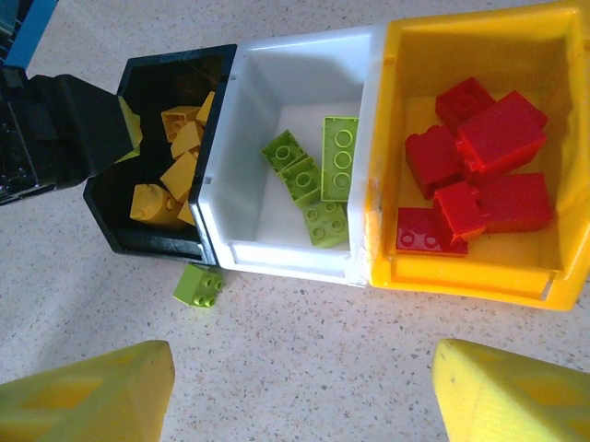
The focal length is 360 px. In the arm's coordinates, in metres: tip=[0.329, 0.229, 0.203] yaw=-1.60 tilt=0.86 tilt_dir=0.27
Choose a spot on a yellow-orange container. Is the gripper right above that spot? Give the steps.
Yellow-orange container: pixel (461, 277)
Going straight down, the gripper lands at: (387, 357)
Error right in the picture ≈ 0.055 m
Error up in the picture ≈ 0.047 m
Picture right, in the arm's axes = (cos(yaw), sin(yaw)) = (cos(-1.60), sin(-1.60)) = (-0.029, -1.000)
Picture up, in the arm's axes = (-sin(yaw), cos(yaw)) = (1.000, -0.029)
Move = error right × picture right + error up × picture up = 0.055 × (-0.029, -1.000) + 0.047 × (1.000, -0.029) = (0.045, -0.056) m
Goal = tip + move = (0.329, 0.229) + (0.045, -0.056) = (0.374, 0.173) m
Distance to move = √(0.045² + (-0.056)²) = 0.072 m
Lined up (within 0.02 m)? 0.072 ≥ 0.02, so no
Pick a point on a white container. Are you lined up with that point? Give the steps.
White container: pixel (287, 259)
Going straight down, the gripper lands at: (387, 357)
Error right in the picture ≈ -0.061 m
Error up in the picture ≈ 0.068 m
Picture right, in the arm's axes = (cos(yaw), sin(yaw)) = (cos(-1.60), sin(-1.60)) = (-0.029, -1.000)
Picture up, in the arm's axes = (-sin(yaw), cos(yaw)) = (1.000, -0.029)
Move = error right × picture right + error up × picture up = -0.061 × (-0.029, -1.000) + 0.068 × (1.000, -0.029) = (0.070, 0.059) m
Goal = tip + move = (0.329, 0.229) + (0.070, 0.059) = (0.399, 0.288) m
Distance to move = √(0.070² + 0.059²) = 0.092 m
Lined up (within 0.02 m)? 0.092 ≥ 0.02, so no
